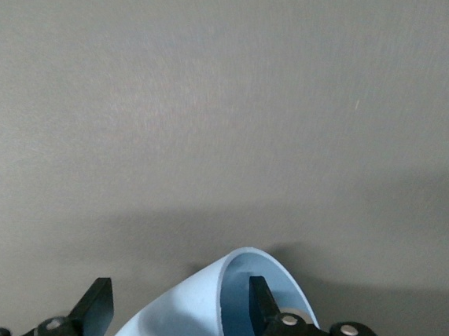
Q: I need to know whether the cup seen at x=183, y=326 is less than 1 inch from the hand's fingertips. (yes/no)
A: No
